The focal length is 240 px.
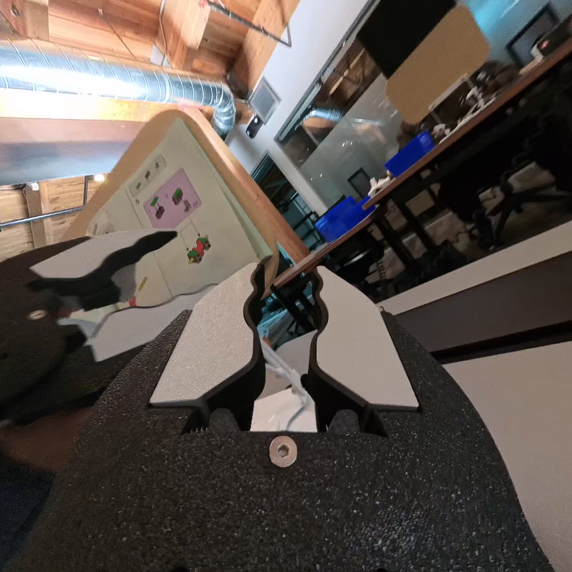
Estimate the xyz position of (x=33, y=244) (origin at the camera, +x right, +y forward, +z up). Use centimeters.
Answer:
(-375.0, 356.9, 62.2)

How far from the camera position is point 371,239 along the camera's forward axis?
2.07 metres

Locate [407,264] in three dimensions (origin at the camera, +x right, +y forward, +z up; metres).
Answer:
(0.884, 1.744, 0.159)

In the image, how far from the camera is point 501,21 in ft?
7.25

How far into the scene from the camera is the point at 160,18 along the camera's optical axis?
2.31 meters

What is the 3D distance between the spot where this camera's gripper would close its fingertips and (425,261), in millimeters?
1834

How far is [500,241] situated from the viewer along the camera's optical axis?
1.71 m

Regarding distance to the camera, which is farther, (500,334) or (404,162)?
(404,162)

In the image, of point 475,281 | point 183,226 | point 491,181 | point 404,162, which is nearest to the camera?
point 183,226

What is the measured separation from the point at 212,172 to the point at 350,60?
4.00 meters

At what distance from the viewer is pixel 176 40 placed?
2352 millimetres

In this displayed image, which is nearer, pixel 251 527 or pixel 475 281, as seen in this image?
pixel 251 527

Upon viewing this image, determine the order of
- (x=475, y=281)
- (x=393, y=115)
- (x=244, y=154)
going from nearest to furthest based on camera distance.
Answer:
(x=475, y=281), (x=393, y=115), (x=244, y=154)

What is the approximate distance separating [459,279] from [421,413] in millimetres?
311

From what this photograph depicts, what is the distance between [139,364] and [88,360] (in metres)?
0.07

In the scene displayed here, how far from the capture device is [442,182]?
1.57 m

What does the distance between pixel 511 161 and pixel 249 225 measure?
53.86 inches

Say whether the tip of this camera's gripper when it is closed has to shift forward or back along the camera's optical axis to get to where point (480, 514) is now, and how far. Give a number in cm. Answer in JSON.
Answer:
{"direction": "back", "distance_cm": 9.9}

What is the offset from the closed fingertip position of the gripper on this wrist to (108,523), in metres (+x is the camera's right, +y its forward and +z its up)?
(-0.030, -0.103, -0.050)

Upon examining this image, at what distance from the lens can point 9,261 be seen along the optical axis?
14.1 cm

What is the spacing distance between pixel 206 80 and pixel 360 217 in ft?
7.08

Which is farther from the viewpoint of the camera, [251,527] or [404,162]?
[404,162]

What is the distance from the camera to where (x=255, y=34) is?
3.04 meters

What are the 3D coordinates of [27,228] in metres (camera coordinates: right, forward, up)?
(-3.592, 3.339, 0.794)

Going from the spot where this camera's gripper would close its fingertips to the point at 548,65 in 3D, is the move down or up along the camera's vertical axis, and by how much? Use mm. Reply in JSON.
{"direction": "up", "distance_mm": 764}

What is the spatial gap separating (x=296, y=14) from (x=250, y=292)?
4197mm

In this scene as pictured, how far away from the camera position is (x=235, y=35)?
2993mm
